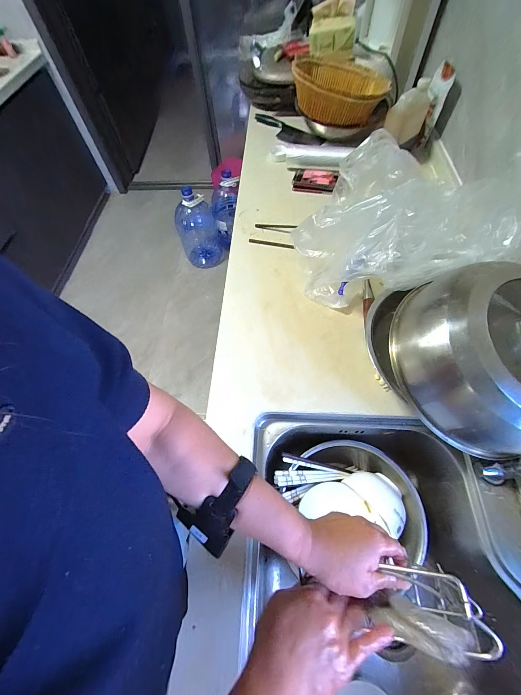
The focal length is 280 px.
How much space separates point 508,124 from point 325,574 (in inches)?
35.19

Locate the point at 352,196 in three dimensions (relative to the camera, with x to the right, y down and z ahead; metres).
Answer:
(0.202, -0.331, 0.615)

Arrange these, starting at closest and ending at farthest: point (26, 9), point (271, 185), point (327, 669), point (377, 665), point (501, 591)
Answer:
point (327, 669) < point (501, 591) < point (377, 665) < point (271, 185) < point (26, 9)

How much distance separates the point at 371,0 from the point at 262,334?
3.849 feet

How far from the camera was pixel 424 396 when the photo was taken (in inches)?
17.96

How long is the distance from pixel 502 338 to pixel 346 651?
45.2 centimetres

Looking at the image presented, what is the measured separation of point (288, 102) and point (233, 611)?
1336 mm

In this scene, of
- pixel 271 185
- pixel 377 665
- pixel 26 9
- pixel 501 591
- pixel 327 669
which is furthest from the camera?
pixel 26 9

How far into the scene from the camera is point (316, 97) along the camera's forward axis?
30.33 inches

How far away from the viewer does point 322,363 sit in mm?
565

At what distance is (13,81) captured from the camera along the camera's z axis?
1.441 metres

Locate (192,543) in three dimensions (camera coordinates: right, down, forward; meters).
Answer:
(-0.105, 0.301, 0.430)

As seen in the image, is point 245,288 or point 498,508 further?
point 245,288

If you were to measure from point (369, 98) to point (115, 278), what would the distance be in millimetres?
1657

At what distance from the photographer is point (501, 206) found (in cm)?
44.8

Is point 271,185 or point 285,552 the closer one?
point 285,552

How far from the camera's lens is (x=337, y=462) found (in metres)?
0.649

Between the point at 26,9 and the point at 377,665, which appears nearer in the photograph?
the point at 377,665

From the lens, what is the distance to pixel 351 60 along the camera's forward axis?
87.1 cm

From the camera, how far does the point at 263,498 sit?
30.6 centimetres

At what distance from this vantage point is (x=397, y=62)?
0.932m

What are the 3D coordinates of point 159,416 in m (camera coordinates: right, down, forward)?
(-0.103, 0.071, 0.285)

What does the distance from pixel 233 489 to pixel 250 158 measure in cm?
103.5
